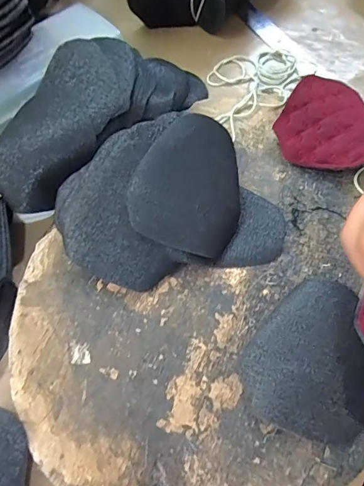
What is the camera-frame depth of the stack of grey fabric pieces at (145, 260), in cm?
29.4
